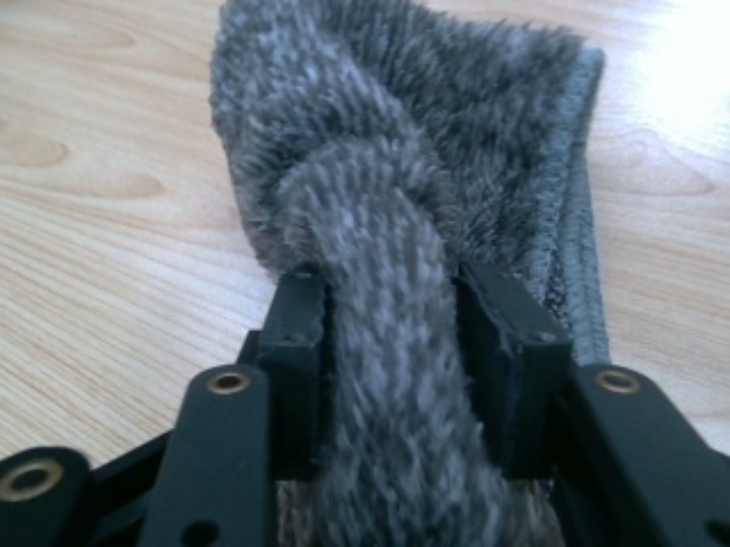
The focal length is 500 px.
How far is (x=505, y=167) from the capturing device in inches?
5.01

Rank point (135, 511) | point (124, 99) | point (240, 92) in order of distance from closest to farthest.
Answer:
1. point (135, 511)
2. point (240, 92)
3. point (124, 99)

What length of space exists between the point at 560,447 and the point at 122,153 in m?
0.178

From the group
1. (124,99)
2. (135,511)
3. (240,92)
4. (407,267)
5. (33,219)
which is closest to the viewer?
(135,511)

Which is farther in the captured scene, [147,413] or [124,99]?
[124,99]

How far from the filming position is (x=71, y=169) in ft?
0.600

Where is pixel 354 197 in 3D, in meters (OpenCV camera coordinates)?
(-0.002, -0.014, 0.092)

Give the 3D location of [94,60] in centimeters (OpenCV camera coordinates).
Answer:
(-11.9, -9.4, 21.4)

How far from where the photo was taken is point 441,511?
68 mm

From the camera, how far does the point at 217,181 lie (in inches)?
6.68

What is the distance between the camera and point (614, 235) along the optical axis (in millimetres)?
137

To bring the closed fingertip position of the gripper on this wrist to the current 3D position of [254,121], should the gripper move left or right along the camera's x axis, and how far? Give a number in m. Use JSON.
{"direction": "left", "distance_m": 0.030}

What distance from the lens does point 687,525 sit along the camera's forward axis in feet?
0.156

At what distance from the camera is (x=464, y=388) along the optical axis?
7.7 centimetres

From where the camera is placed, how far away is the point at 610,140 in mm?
155

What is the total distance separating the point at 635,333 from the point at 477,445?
0.240 ft

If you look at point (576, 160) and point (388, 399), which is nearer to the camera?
point (388, 399)

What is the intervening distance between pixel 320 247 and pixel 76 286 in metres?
0.109

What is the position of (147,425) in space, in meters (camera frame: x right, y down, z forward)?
(-0.058, 0.041, 0.131)

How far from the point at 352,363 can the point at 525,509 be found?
34 millimetres

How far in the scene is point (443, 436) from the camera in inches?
2.82

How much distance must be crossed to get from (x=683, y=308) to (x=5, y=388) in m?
0.189

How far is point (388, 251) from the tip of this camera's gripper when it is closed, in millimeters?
29

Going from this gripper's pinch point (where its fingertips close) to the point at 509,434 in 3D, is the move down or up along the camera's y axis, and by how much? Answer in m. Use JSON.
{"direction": "down", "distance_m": 0.017}

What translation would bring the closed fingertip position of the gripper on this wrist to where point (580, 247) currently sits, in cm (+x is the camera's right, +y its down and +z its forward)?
(4.5, -1.3, 0.6)

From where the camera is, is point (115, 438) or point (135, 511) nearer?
point (135, 511)

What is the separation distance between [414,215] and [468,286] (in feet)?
0.053
